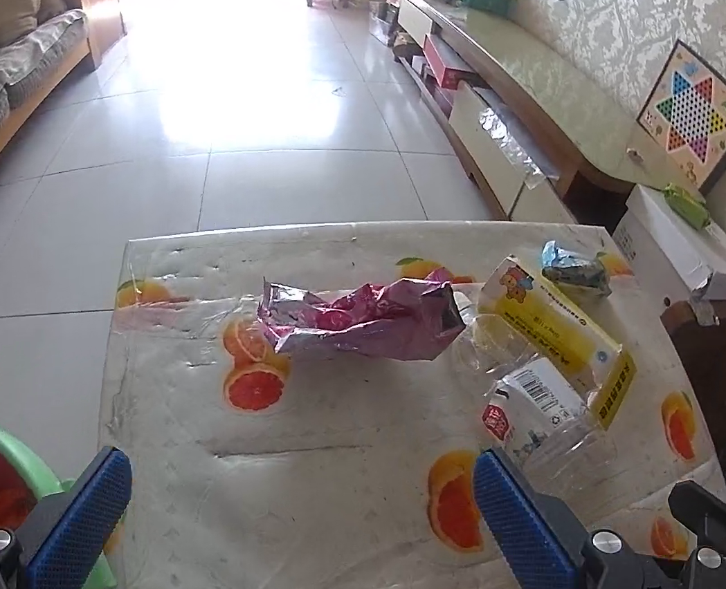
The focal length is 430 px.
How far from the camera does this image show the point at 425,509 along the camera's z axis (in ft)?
0.80

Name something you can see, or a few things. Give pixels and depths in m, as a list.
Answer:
- pink wrapper [358, 319]: 0.295 m
- table [303, 561]: 0.213 m

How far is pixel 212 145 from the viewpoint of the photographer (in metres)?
1.24

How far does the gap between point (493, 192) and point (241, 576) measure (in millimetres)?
1092

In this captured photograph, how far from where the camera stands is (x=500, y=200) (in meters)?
1.07

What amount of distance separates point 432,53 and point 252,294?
1.36 metres

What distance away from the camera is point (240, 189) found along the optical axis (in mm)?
1103

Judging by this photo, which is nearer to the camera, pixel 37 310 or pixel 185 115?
pixel 37 310

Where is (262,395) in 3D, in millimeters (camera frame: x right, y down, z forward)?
(-67, 68, 277)

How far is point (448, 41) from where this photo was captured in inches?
50.63

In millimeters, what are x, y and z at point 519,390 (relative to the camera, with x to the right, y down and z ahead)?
(100, 58, 251)

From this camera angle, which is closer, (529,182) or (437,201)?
(529,182)

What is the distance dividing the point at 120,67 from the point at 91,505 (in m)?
2.31

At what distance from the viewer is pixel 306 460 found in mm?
254

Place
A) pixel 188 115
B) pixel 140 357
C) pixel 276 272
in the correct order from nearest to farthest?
pixel 140 357 → pixel 276 272 → pixel 188 115

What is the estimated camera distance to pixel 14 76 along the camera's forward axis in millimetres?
940

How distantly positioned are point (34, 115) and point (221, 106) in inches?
35.92

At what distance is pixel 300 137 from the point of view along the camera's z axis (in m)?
1.31
